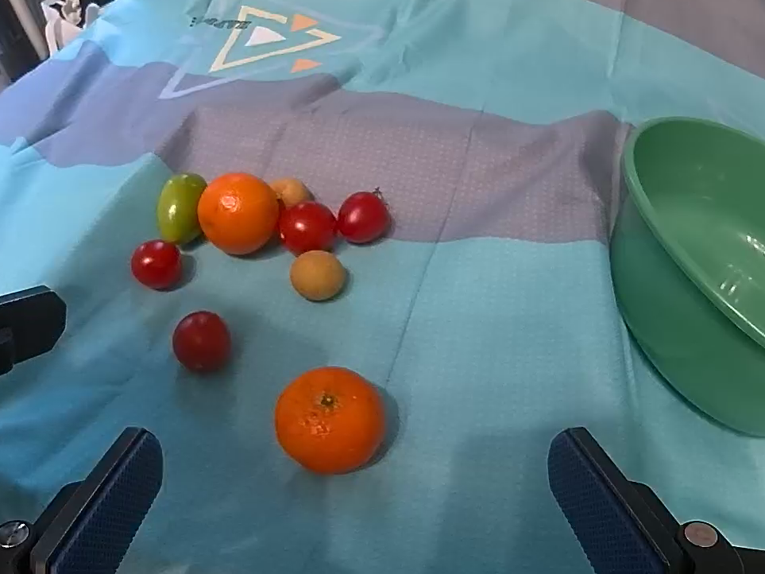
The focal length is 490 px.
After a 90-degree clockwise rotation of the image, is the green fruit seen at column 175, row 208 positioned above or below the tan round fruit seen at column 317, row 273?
above
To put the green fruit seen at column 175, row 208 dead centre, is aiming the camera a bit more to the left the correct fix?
yes
